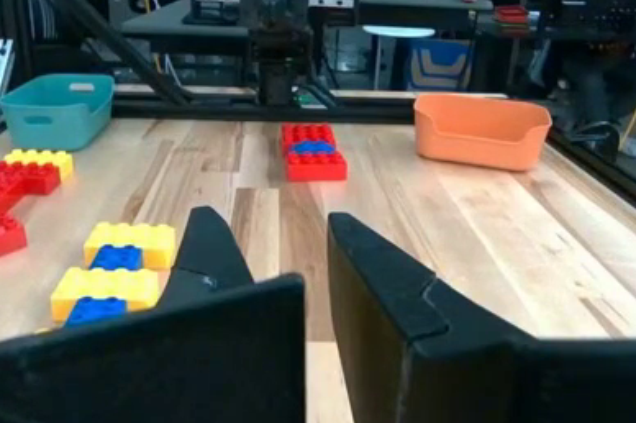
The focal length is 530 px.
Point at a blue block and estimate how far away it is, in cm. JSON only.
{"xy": [113, 258], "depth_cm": 38.9}
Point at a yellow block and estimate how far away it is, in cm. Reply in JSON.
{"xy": [131, 286], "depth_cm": 35.8}
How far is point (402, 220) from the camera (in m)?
0.50
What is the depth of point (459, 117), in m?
0.68
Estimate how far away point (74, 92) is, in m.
0.73
